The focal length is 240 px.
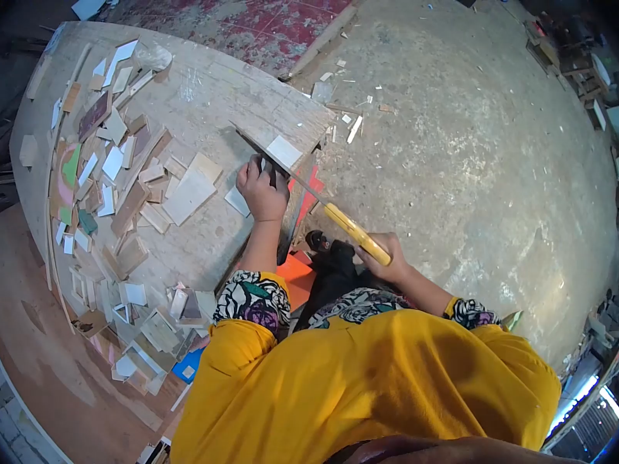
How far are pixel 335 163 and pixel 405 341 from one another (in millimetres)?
1041

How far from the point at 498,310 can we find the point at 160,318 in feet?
6.312

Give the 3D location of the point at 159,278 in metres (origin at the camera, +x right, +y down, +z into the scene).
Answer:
(-0.399, 0.121, 0.534)

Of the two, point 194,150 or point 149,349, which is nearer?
point 194,150

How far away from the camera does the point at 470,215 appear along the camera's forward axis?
1146mm

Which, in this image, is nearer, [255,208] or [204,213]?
[255,208]

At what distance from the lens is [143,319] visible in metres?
0.554

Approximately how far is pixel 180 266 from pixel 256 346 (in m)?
0.357

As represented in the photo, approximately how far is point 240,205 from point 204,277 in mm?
197

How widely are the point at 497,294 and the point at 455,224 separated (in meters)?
0.648

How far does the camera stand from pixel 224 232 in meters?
0.506

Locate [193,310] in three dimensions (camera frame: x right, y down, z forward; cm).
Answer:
(-28.2, 19.1, 50.7)

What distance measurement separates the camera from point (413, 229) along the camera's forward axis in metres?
1.180

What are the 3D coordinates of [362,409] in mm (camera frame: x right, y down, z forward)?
(48, 155, 163)

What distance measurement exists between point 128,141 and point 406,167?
118.2 cm

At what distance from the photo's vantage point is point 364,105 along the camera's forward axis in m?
1.083

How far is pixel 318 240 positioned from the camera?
47.72 inches

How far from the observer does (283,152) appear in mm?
465

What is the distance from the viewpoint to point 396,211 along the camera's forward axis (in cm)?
117.5

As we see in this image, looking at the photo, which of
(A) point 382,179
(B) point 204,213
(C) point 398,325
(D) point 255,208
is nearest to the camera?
(C) point 398,325

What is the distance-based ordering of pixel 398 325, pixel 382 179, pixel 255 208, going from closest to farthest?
1. pixel 398 325
2. pixel 255 208
3. pixel 382 179

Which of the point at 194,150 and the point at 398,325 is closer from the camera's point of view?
the point at 398,325

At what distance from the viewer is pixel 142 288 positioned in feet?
1.767
